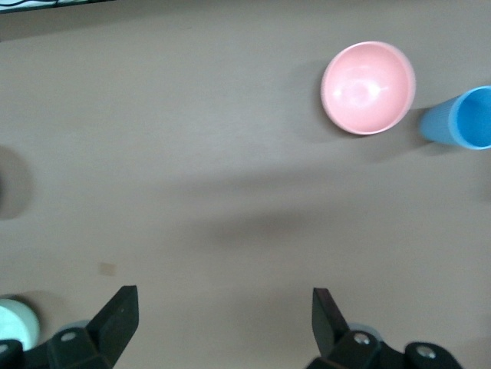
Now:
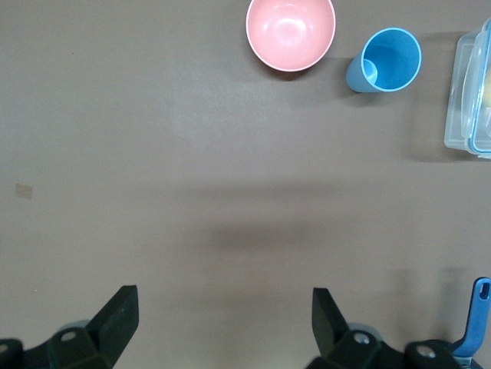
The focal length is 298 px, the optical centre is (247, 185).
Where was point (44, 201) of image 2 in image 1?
[127, 276]
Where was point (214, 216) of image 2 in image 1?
[295, 276]
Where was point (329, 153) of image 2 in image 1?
[406, 204]
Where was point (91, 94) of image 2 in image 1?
[167, 170]
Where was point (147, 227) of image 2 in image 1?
[229, 294]
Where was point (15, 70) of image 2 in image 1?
[94, 155]
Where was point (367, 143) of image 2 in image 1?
[444, 190]
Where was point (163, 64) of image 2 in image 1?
[235, 135]
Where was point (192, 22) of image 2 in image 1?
[262, 92]
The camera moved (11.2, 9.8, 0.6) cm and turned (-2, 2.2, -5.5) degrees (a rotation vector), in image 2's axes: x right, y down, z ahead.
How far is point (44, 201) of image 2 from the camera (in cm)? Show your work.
Same point in image 1: (127, 276)
Lens distortion: small
With the camera's turn undone = (127, 276) rotated by (2, -2.2, 5.5) degrees = (107, 254)
Shift in x = 107 - 44 = 63 px
Pixels from centre = 107 - 247 = -140 px
Depth = (focal length × move right - pixels from centre × move ahead) / shift = (298 × 11.2 - (-140) × 0.6) / 63 = (3337.6 - (-84)) / 63 = 3421.6 / 63 = 54.3 cm
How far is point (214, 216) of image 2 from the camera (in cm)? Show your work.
Same point in image 1: (295, 276)
Lens distortion: small
With the camera's turn undone = (295, 276) rotated by (2, -2.2, 5.5) degrees = (275, 268)
Shift in x = 275 - 214 = 61 px
Pixels from centre = 275 - 247 = 28 px
Depth = (focal length × move right - pixels from centre × move ahead) / shift = (298 × 11.2 - 28 × 0.6) / 61 = (3337.6 - 16.8) / 61 = 3320.8 / 61 = 54.4 cm
